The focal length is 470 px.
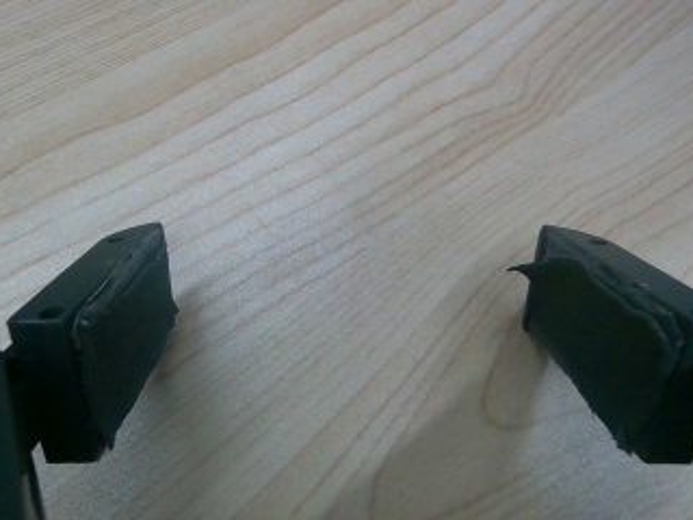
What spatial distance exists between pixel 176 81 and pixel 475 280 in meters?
0.096

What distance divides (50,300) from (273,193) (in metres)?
0.061

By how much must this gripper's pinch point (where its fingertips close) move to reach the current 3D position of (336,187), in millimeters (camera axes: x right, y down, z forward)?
(-5, -24, 3)

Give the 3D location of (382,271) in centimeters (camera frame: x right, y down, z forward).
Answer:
(0.8, 0.3, 10.8)

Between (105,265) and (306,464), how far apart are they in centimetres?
5.2

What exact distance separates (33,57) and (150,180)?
0.191ft

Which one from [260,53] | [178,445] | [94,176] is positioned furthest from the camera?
[260,53]

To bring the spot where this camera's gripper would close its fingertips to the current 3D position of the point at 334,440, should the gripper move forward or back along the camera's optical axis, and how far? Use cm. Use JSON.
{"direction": "back", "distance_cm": 2.1}

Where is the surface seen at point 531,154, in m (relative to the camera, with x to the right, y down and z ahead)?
(0.048, -0.027, 0.125)

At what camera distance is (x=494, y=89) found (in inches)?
5.25

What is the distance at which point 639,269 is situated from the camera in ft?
0.250

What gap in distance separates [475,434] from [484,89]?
91 millimetres

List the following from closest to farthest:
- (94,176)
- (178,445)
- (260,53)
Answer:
(178,445) < (94,176) < (260,53)

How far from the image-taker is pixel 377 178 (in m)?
0.118

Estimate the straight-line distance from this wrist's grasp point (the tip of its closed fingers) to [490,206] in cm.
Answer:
3.8

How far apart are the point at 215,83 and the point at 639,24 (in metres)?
0.129

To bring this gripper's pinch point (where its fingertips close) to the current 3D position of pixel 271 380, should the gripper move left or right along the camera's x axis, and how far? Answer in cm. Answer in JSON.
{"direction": "left", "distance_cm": 1.8}

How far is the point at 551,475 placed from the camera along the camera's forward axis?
0.304 ft

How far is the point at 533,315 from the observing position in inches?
4.00

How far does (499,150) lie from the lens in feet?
0.409

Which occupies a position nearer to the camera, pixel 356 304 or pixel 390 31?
pixel 356 304

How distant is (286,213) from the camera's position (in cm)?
11.2

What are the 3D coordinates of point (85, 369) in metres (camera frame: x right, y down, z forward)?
(-0.035, 0.015, 0.060)

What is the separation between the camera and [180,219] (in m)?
0.109

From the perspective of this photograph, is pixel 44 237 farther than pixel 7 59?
No

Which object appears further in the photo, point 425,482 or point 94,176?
point 94,176

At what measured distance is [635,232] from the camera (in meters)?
0.117
